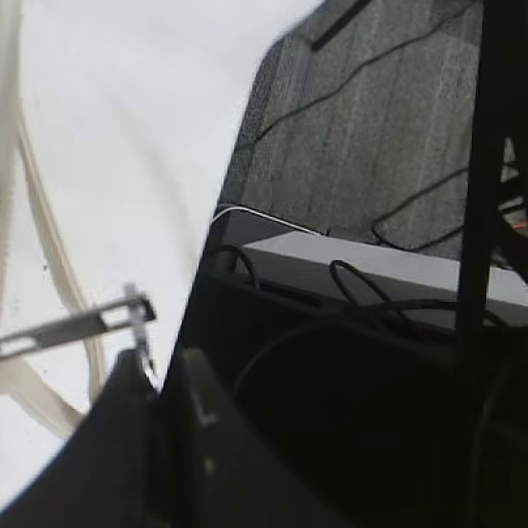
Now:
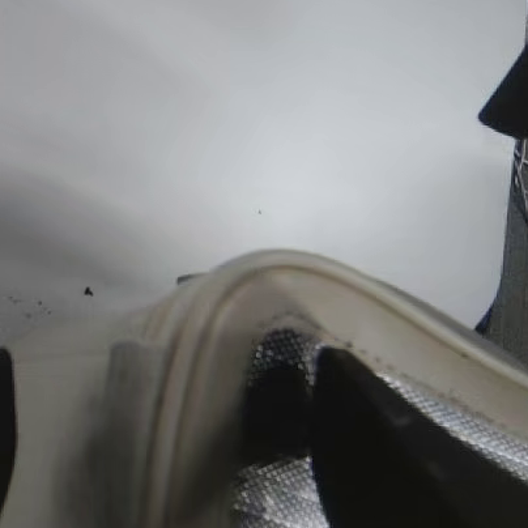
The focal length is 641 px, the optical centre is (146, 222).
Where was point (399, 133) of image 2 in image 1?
out of view
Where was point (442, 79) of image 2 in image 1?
out of view
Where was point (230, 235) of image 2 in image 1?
out of view
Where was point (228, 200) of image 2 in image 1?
out of view
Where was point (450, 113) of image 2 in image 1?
out of view
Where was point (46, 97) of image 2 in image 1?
out of view
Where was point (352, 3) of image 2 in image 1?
out of view
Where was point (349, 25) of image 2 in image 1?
out of view
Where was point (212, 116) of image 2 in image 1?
out of view
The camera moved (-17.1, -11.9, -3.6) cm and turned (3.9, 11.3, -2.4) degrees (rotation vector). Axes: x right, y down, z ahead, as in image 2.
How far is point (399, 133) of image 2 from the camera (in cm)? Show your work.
In image 1: out of view, so can't triangulate
Depth ≈ 32.8 cm
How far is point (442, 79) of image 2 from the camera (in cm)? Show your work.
In image 1: out of view, so can't triangulate
Depth ≈ 34.7 cm
